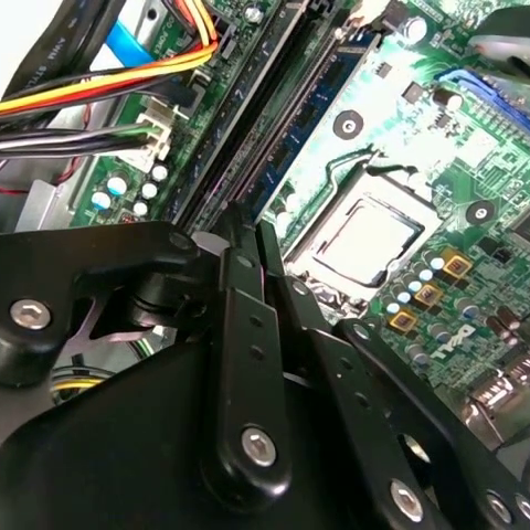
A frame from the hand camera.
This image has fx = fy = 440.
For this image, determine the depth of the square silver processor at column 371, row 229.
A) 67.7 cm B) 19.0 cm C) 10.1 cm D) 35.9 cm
B
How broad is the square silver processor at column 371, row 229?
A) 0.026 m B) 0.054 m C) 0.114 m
B
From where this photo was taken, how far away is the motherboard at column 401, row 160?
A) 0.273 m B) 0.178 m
B
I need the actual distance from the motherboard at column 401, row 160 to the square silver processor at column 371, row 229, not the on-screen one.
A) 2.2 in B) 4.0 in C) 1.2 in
C
